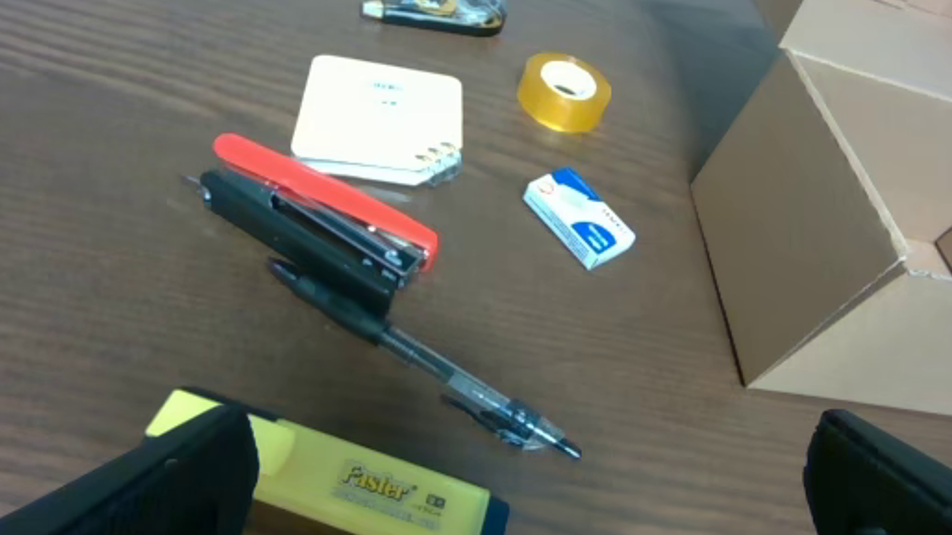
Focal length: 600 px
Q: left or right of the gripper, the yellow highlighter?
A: left
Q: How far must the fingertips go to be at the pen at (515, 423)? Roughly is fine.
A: 138 mm
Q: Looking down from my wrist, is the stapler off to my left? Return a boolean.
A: true
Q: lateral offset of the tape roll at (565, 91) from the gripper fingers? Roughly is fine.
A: right: 23 mm
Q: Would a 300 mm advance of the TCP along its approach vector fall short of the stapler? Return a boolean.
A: false
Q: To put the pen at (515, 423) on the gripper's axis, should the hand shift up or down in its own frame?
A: down
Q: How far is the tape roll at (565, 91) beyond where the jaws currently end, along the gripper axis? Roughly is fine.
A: 285 mm
